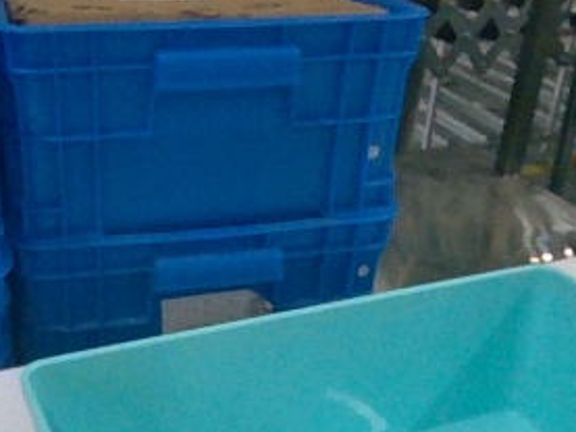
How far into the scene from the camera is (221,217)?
0.666 metres

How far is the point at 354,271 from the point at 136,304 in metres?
0.191

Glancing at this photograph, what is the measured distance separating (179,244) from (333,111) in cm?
15.5

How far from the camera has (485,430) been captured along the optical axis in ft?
1.711

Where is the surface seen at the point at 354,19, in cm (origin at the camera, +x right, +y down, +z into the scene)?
(4.5, -14.0, 64.1)

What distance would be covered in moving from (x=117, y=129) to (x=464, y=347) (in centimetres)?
28.3

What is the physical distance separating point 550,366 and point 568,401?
0.023 metres

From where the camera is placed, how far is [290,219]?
69.1cm

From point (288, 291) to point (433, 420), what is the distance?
0.721 ft

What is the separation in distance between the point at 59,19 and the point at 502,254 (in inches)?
40.61

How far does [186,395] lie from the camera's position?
42.6cm

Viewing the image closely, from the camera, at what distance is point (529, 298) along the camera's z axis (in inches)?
20.32

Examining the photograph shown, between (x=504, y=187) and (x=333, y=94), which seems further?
(x=504, y=187)

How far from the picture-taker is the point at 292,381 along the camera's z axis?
1.497 ft

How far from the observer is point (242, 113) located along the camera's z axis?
63.6cm

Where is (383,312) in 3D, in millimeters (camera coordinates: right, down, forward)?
(51, 54, 470)

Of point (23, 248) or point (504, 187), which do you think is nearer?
point (23, 248)

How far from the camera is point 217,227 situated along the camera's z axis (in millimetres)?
668

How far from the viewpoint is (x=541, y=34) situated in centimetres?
159.9

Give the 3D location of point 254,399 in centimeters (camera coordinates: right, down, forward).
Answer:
(-1.8, 10.0, 44.8)
